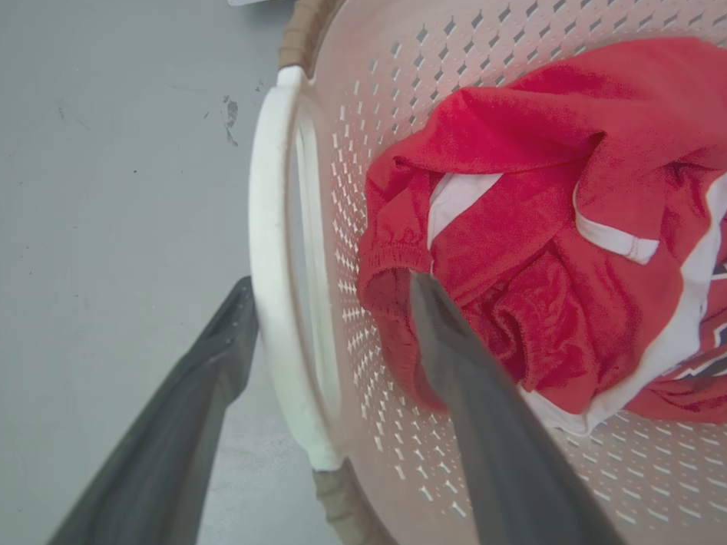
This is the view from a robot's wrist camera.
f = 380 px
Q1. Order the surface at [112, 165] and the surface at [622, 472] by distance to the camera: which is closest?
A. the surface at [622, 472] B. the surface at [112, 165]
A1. A.

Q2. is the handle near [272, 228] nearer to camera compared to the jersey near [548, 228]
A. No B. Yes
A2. B.

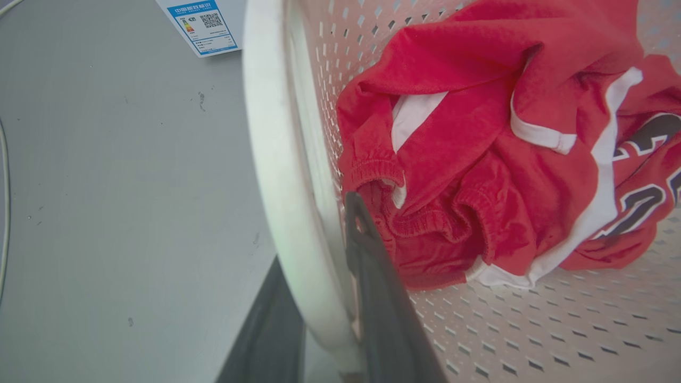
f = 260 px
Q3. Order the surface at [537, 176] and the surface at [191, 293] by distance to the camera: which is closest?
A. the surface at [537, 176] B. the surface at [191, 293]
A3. A.

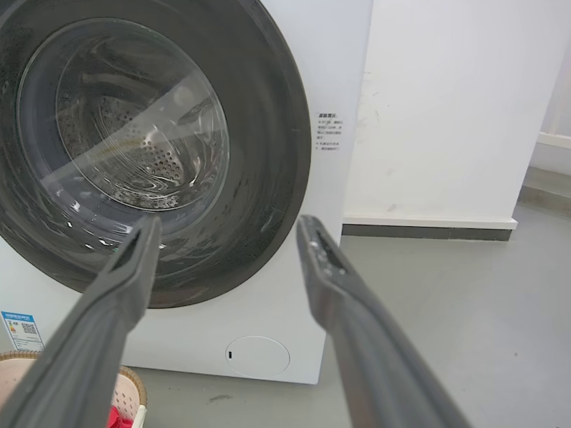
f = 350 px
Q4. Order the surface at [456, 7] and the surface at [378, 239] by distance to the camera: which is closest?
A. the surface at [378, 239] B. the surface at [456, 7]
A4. B.

